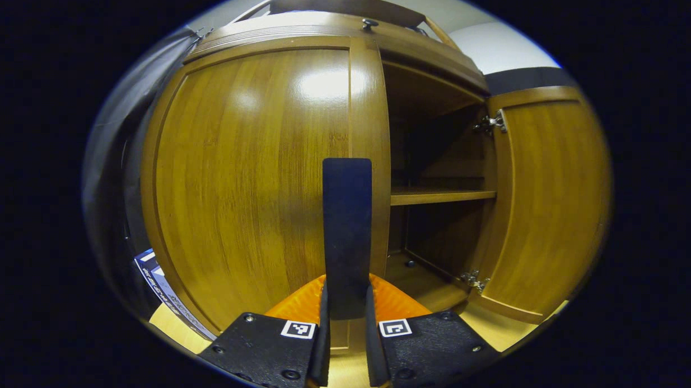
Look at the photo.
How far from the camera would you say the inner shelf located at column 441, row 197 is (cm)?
approximately 20.5 cm
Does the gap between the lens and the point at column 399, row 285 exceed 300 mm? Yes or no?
yes
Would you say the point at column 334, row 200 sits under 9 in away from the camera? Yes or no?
yes
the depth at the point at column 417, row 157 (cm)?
approximately 49.1 cm
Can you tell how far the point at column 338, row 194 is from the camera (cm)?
approximately 10.3 cm
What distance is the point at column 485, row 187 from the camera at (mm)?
approximately 272 mm
